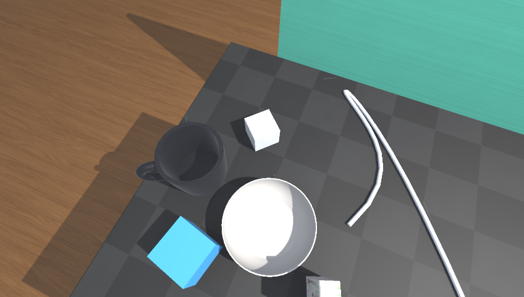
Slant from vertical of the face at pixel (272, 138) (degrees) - 0°
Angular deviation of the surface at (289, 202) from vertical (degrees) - 48°
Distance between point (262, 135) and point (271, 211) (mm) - 88mm
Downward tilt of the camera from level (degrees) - 66°
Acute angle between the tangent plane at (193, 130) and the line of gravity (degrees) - 2°
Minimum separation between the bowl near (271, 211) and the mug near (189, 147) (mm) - 24mm
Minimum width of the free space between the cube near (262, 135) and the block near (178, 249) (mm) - 113mm
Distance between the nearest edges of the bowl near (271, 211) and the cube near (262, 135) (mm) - 48mm
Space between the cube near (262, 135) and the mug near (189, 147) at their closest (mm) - 37mm
